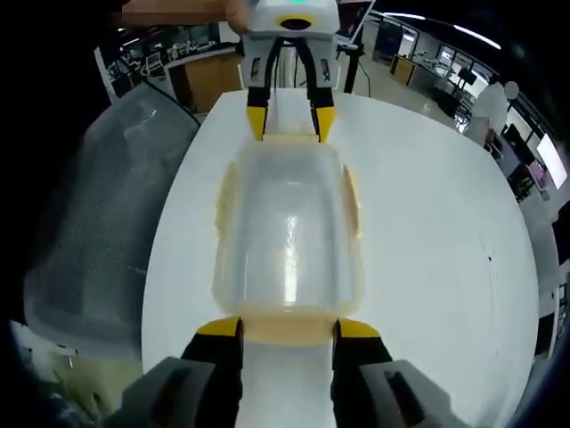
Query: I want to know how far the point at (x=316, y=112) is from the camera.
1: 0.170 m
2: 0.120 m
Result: 1
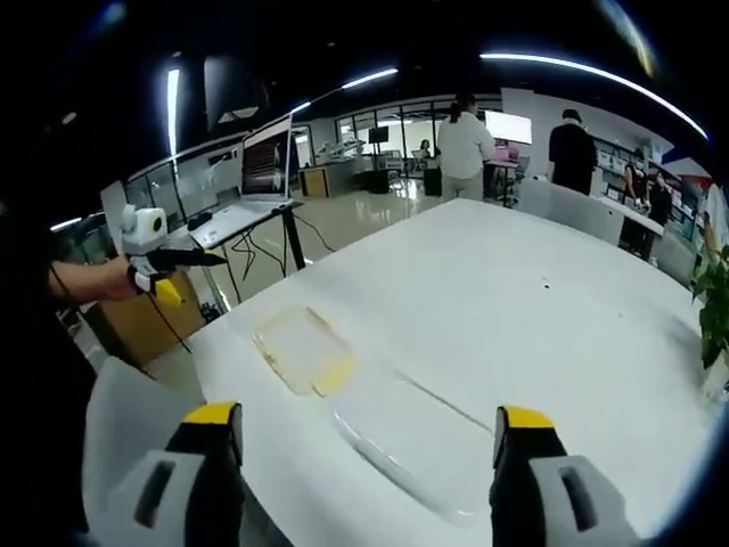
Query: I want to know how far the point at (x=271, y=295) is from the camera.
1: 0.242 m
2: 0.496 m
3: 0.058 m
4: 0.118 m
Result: 2
